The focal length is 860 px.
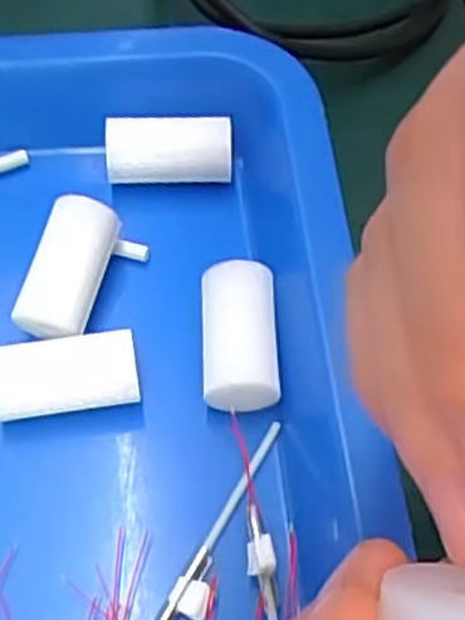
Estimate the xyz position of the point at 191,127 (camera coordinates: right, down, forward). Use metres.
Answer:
(-0.013, -0.058, 0.280)

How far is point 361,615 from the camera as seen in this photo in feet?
0.344

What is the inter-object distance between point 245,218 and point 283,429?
0.073 meters

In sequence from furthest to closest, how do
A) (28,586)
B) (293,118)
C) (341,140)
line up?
1. (341,140)
2. (293,118)
3. (28,586)

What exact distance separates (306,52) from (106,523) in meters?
0.177

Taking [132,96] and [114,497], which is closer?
[114,497]

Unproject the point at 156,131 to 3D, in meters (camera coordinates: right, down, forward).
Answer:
(-0.024, -0.057, 0.278)

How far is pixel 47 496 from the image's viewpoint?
228 millimetres

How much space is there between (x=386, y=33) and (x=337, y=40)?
20 mm

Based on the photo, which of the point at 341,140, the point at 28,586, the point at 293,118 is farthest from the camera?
the point at 341,140

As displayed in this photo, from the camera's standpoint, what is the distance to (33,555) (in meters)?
0.218

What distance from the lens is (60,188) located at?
0.291 meters

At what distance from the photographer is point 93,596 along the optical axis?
8.44 inches

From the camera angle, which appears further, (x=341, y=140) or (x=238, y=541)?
(x=341, y=140)

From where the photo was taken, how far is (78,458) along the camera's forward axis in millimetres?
233

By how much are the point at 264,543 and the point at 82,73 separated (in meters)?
0.158

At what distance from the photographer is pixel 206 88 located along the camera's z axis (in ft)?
0.918

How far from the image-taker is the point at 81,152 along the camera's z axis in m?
0.292

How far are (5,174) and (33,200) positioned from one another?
0.48 inches

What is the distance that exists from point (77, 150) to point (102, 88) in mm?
23

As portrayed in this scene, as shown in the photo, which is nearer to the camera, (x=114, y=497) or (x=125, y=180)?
(x=114, y=497)

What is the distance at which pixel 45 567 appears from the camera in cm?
21.7

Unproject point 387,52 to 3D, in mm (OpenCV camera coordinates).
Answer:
(55, -92, 315)
